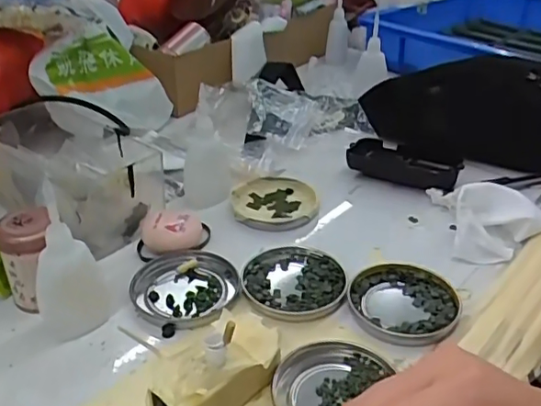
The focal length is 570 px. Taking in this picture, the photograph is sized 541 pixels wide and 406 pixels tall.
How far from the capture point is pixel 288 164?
60.6 cm

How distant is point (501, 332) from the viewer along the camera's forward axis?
39.0 centimetres

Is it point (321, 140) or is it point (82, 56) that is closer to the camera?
point (82, 56)

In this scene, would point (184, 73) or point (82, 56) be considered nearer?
point (82, 56)

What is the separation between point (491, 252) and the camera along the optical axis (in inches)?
18.45

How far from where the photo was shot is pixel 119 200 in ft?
1.529

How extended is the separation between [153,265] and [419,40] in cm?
54.5

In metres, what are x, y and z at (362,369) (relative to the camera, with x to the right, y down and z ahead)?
(0.058, 0.106, 0.363)

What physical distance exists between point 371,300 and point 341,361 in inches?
2.61

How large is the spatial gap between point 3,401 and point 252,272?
7.65 inches

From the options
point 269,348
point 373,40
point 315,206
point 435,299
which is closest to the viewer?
point 269,348

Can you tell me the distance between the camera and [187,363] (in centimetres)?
32.7

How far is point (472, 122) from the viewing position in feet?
2.146

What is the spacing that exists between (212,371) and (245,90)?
0.422 m

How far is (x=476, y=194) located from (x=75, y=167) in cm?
33.6

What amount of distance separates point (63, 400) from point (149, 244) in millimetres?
149

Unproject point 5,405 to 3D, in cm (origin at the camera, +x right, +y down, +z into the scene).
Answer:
(-15.9, 12.2, 34.3)

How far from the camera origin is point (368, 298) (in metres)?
0.425

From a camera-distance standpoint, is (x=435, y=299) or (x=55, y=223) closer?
(x=55, y=223)

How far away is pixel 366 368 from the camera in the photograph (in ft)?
1.190

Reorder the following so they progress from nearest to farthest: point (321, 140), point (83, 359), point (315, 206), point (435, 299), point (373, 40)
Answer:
point (83, 359) → point (435, 299) → point (315, 206) → point (321, 140) → point (373, 40)

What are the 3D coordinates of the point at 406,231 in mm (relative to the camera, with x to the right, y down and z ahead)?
(121, 25, 508)

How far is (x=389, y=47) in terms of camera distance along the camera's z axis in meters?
0.827
